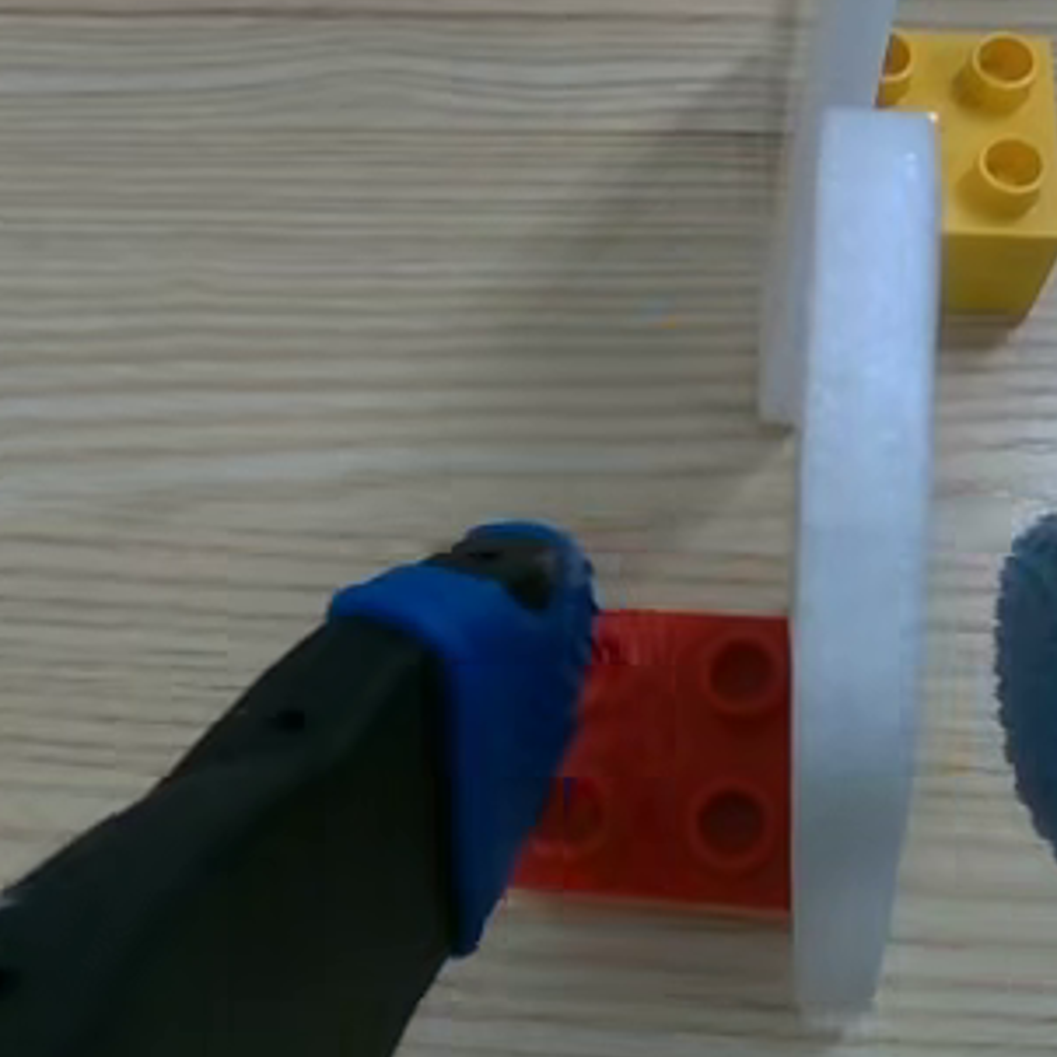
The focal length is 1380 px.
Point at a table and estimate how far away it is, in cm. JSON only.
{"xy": [85, 78], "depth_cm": 21.9}
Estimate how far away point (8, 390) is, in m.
0.20
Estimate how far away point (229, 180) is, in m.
0.21
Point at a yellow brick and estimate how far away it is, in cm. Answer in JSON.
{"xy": [974, 173], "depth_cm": 17.5}
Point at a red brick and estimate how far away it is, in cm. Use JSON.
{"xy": [677, 778], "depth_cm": 15.5}
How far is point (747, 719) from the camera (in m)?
0.15
